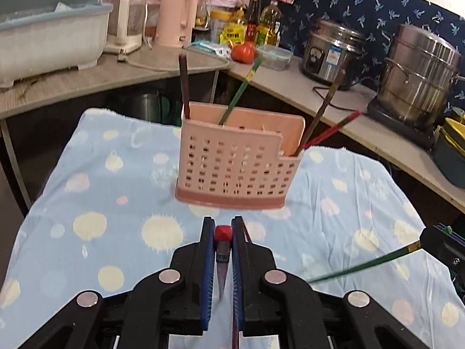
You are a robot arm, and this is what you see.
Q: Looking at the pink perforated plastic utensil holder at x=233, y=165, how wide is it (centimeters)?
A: 18.0 centimeters
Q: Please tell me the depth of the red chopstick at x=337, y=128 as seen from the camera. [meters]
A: 0.363 meters
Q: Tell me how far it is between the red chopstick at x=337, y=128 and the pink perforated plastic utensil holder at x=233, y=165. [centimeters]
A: 16.1 centimeters
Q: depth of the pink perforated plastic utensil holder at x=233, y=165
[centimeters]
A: 38.9 centimeters
